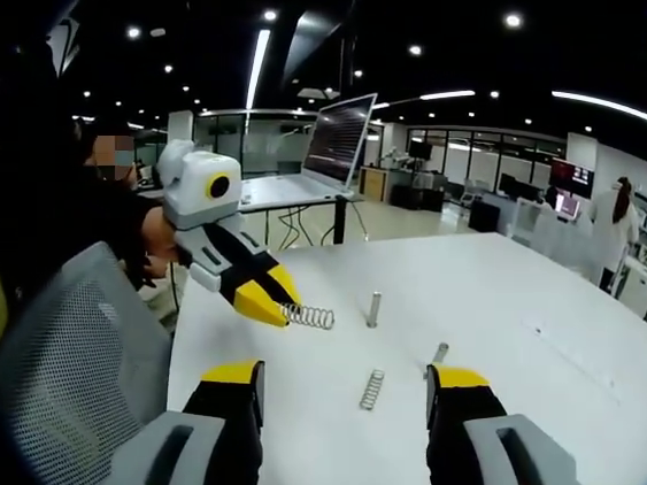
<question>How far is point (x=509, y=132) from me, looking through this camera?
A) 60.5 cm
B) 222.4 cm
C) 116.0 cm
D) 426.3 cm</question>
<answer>D)</answer>
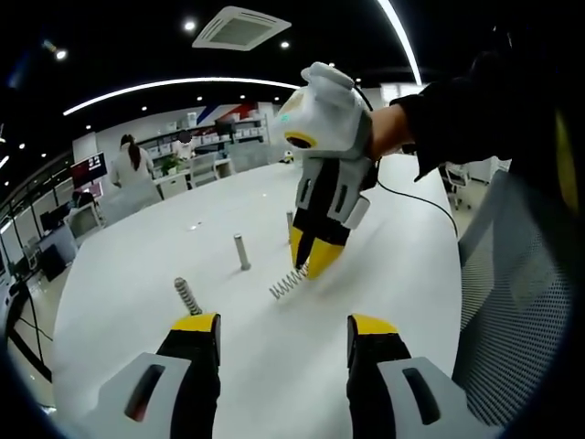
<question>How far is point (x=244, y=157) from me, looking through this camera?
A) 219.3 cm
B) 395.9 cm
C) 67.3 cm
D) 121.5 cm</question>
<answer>A)</answer>
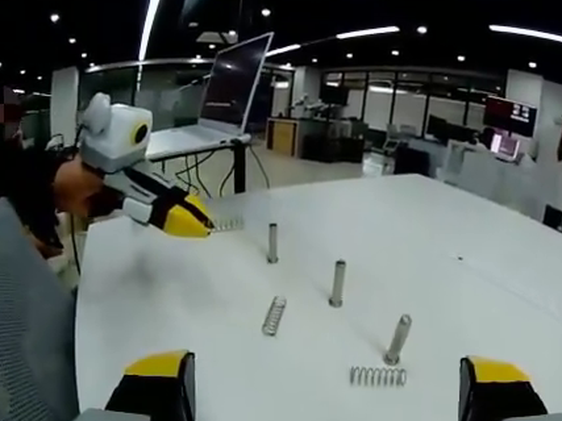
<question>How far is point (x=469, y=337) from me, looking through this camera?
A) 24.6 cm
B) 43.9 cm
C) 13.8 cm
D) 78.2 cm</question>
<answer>A)</answer>
